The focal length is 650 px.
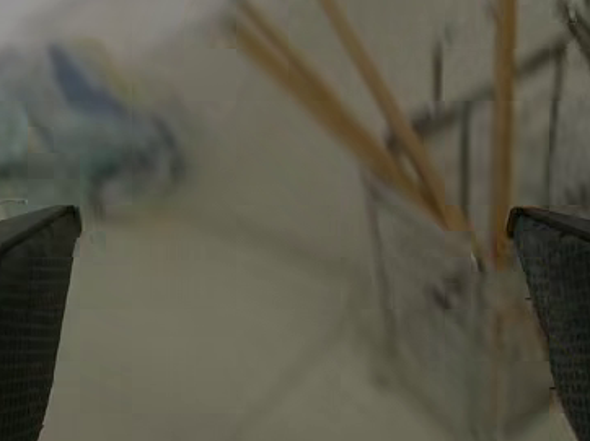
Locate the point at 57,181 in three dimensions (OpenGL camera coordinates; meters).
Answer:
(-0.170, 0.028, -0.451)

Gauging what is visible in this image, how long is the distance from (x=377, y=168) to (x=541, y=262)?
5.17 inches

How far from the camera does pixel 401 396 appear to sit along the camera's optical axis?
1.125ft

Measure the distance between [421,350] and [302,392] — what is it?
6.8cm

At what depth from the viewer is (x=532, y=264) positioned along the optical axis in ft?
0.34

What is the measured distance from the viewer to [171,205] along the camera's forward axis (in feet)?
1.58

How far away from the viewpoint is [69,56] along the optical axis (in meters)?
0.53

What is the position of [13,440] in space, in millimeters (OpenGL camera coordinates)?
(-33, -26, -74)

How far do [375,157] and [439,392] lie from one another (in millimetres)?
159

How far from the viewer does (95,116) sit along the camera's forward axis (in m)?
0.48

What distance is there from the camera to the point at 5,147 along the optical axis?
45.5cm

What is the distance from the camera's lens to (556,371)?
9.8cm

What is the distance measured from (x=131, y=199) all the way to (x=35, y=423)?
0.40 metres

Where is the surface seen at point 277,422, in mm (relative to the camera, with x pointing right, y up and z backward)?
(-9, -105, -346)

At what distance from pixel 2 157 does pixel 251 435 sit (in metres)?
0.27

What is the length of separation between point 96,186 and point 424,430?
0.886 feet

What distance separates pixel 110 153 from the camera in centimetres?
45.7

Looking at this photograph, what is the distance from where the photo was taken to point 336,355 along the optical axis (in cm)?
36.7
